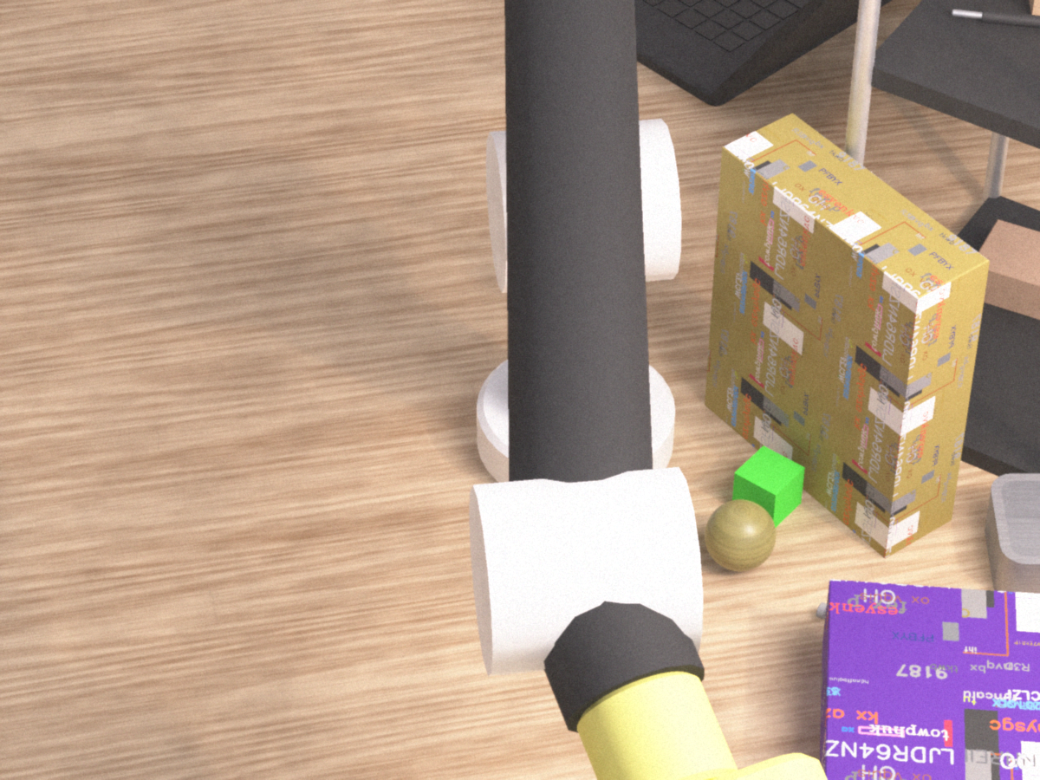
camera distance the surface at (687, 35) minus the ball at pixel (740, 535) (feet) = 1.3
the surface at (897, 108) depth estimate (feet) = 7.2
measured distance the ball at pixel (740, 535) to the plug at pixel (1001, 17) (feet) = 1.1
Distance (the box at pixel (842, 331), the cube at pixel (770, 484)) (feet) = 0.4
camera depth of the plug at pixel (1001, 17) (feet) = 6.0
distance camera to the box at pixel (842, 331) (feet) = 5.9
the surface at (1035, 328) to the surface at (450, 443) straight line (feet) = 1.3
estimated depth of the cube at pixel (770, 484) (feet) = 6.2
